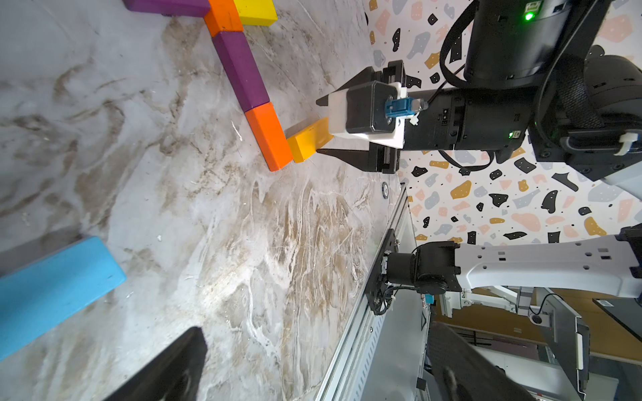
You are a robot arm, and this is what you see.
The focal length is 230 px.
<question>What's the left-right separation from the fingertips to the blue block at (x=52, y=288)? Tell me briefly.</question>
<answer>About 12.6 cm left, I think.</answer>
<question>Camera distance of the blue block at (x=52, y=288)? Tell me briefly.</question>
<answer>Maybe 10.7 cm.</answer>
